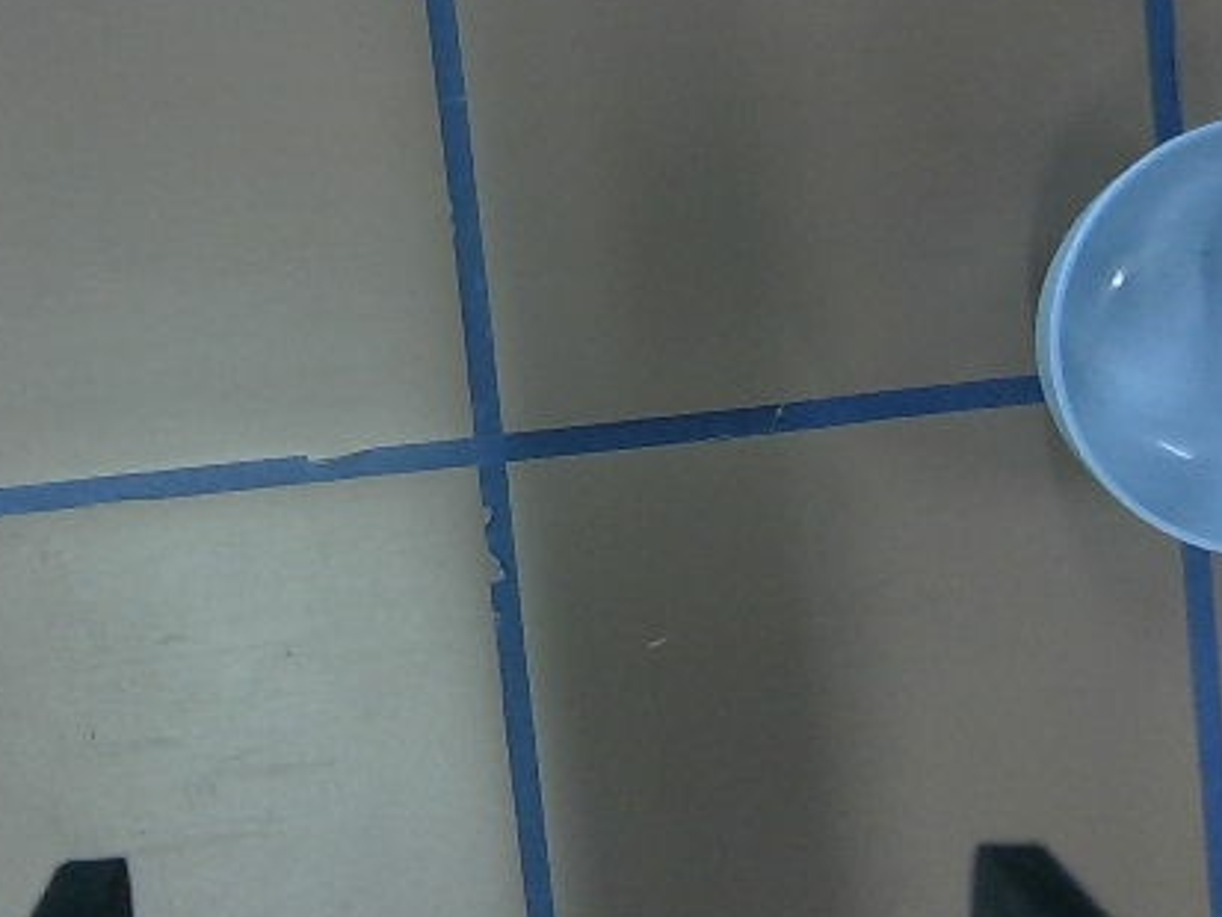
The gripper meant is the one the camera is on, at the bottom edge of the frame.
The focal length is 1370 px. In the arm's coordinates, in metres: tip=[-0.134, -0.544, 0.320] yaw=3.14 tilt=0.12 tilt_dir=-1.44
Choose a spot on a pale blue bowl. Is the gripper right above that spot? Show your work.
Pale blue bowl: at (1214, 329)
Going straight down, the gripper lands at: (496, 556)
Error right in the picture: about 0.245 m
Error up in the picture: about 0.072 m
Picture right, in the arm's axes = (cos(yaw), sin(yaw)) = (cos(3.14), sin(3.14)) = (-1.000, 0.002)
Picture up, in the arm's axes = (-sin(yaw), cos(yaw)) = (-0.002, -1.000)
Move = error right * picture right + error up * picture up = 0.245 * (-1.000, 0.002) + 0.072 * (-0.002, -1.000) = (-0.245, -0.072) m
New position = tip + move = (-0.134, -0.544) + (-0.245, -0.072) = (-0.379, -0.616) m
Distance to move = sqrt((-0.245)^2 + (-0.072)^2) = 0.255 m
Lined up (within 0.02 m)? 0.255 >= 0.02, so no
